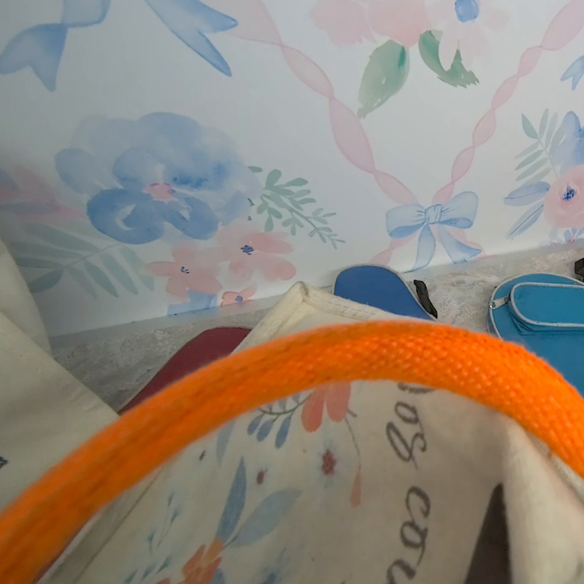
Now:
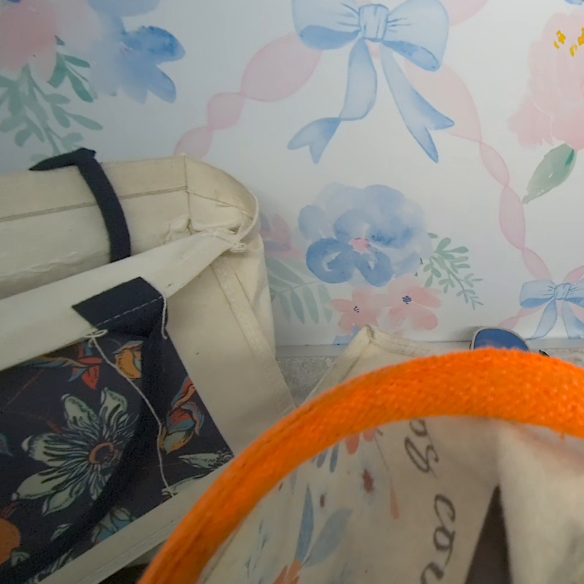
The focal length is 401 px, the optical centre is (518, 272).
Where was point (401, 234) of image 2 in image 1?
[212, 172]
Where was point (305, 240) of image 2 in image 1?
[78, 194]
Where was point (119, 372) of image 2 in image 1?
out of view
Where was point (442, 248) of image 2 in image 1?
[274, 183]
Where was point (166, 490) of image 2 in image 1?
out of view
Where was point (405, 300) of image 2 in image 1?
[246, 250]
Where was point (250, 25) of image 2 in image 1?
out of view
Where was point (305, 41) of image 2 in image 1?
out of view
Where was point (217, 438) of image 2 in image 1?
out of view
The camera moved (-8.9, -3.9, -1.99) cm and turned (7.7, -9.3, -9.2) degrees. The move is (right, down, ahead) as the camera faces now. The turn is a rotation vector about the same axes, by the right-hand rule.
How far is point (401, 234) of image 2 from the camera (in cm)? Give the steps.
In image 1: (212, 172)
Lens distortion: small, but non-square pixels can throw off triangulation
Depth by eye ≈ 50.8 cm
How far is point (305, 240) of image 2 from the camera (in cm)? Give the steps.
In image 1: (78, 194)
Lens distortion: small
With the camera's turn undone = (78, 194) rotated by (-7.7, 9.3, 9.2) degrees = (219, 202)
Parallax in x = 219 - 305 = -86 px
Pixels from centre = 219 - 518 = -299 px
Depth = (focal length · move right - pixels from centre · move ahead) / parallax = (401 · (-8.9) - (-299) · (-1.99)) / (-86) = (-3568.9 - 595.01) / (-86) = -4163.91 / (-86) = 48.4 cm
